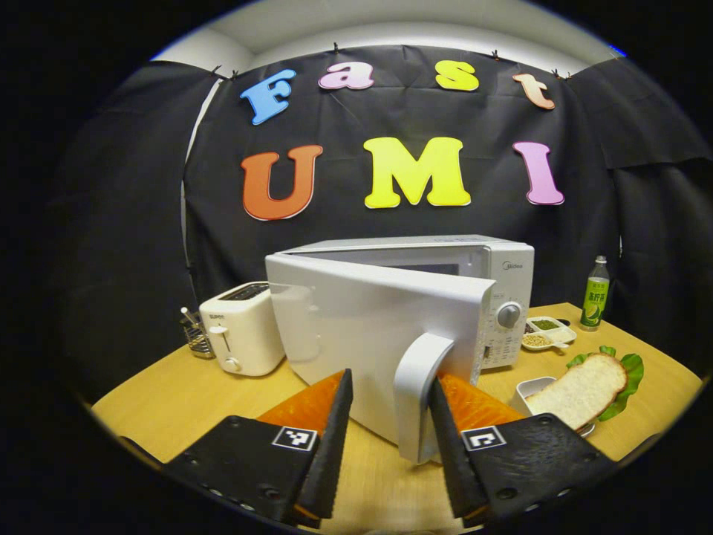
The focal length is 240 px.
distant one of the door handle @ (420, 397), the surface at (556, 326) = The surface at (556, 326).
distant one of the surface at (457, 342), the surface at (204, 291) = The surface at (204, 291).
distant one of the surface at (474, 348), the surface at (322, 423) = The surface at (474, 348).
the surface at (273, 241) depth = 31.7 inches.
